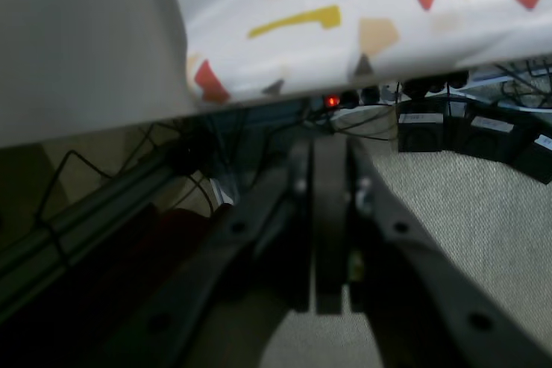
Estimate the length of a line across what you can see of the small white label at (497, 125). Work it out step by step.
True size ≈ 7.8 cm
Edge pixels: (472, 120), (512, 128)
Size in pixels = √((512 - 472)² + (128 - 120)²) = 41 px
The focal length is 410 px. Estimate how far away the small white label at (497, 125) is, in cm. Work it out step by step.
Depth = focal length · true size / size in pixels = 410 · 7.8 / 41 = 78.0 cm
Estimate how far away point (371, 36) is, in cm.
12.2
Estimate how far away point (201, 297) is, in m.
0.07
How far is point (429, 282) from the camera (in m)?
0.07
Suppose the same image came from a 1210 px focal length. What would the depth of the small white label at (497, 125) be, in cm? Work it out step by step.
Depth = focal length · true size / size in pixels = 1210 · 7.8 / 41 = 230.2 cm
